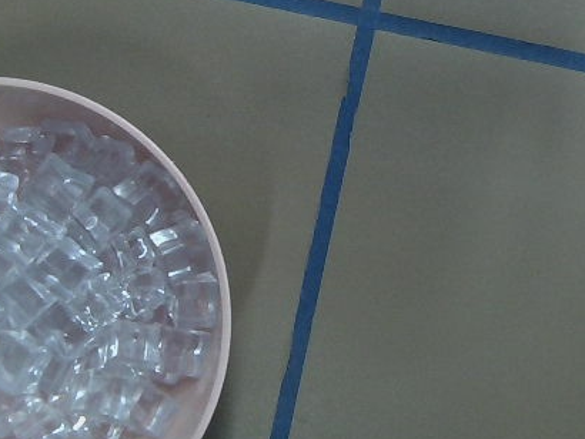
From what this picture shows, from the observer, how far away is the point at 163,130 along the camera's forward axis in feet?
1.211

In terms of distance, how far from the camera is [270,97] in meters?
0.365

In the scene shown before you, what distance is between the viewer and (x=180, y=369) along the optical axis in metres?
0.326

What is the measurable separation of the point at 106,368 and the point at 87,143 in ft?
0.357

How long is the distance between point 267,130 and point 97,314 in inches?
5.14

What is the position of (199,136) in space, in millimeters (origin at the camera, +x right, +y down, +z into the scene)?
(-52, -47, 368)

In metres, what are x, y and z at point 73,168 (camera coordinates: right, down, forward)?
(-0.103, -0.024, 0.317)

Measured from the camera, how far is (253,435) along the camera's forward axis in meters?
0.376

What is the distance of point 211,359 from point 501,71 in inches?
8.55

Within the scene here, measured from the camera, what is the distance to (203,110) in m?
0.367

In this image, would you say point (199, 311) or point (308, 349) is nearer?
point (199, 311)

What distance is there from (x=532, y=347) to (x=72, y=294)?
245 mm

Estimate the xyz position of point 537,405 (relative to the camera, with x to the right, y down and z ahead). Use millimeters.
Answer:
(136, 104, 367)

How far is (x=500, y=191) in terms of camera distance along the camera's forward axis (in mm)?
362

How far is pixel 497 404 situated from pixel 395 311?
76 millimetres

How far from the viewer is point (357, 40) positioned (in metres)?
0.361

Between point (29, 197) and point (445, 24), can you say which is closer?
point (29, 197)

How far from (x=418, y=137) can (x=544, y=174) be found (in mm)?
73

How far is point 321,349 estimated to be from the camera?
371mm

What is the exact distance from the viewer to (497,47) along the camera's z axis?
1.171 ft

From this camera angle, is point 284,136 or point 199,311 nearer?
point 199,311
